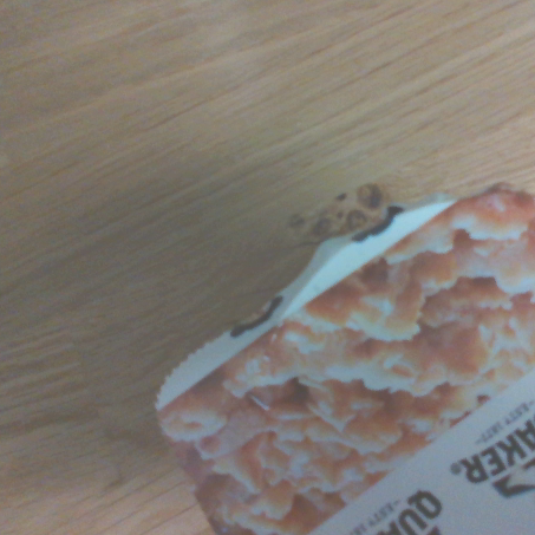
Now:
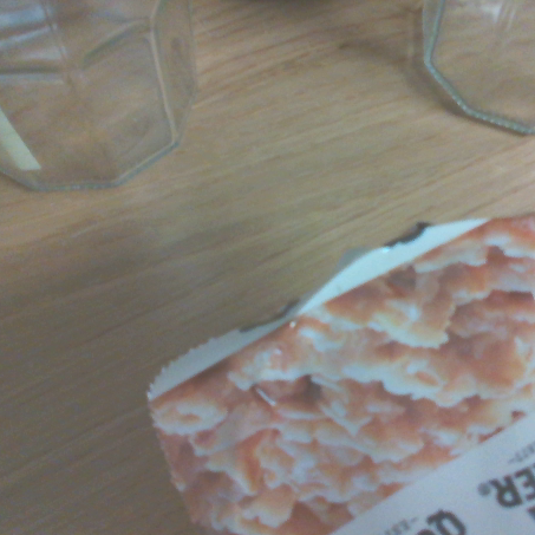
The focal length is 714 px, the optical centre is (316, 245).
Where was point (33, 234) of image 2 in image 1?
[105, 34]
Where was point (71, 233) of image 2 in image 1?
[138, 33]
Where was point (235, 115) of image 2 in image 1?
out of view
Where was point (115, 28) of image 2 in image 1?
out of view
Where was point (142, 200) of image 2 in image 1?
[199, 2]
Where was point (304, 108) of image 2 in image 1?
out of view
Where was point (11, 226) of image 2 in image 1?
[85, 26]
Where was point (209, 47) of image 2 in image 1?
out of view
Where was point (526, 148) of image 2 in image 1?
out of view
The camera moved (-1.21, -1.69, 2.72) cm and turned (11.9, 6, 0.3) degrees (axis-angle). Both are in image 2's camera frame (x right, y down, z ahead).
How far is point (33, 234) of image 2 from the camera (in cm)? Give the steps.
In image 1: (105, 34)
Lens distortion: small
With the camera's turn undone = (105, 34) rotated by (-11.9, -6, -0.3) degrees = (30, 185)
Parallax in y = 185 - 234 = -49 px
Pixels from centre = 185 - 245 = -60 px
Depth = (focal length * move down - pixels from centre * move ahead) / parallax = (714 * (-1.69) - (-60) * 2.72) / (-49) = (-1206.66 - (-163.2)) / (-49) = -1043.46 / (-49) = 21.3 cm
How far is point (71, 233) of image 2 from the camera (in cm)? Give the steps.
In image 1: (138, 33)
Lens distortion: small
With the camera's turn undone = (138, 33) rotated by (-11.9, -6, -0.3) degrees = (64, 184)
Parallax in y = 184 - 233 = -49 px
Pixels from centre = 184 - 245 = -61 px
Depth = (focal length * move down - pixels from centre * move ahead) / parallax = (714 * (-1.69) - (-61) * 2.72) / (-49) = (-1206.66 - (-165.92)) / (-49) = -1040.74 / (-49) = 21.2 cm
